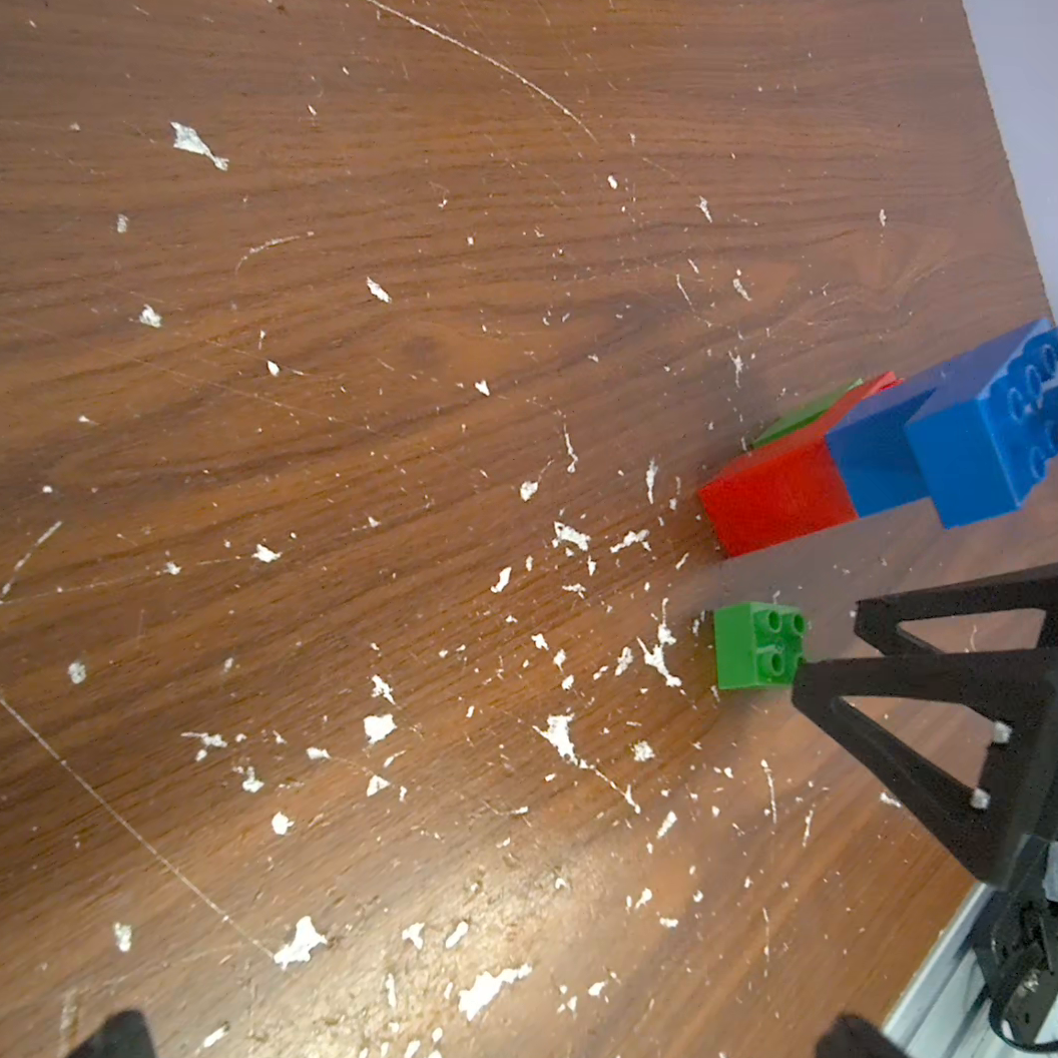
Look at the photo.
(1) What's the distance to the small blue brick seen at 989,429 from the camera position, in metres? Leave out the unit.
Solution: 0.183
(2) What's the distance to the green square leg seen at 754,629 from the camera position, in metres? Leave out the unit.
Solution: 0.274
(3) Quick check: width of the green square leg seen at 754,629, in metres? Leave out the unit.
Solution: 0.037
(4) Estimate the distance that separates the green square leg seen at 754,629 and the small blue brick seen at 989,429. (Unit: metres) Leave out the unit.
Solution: 0.108
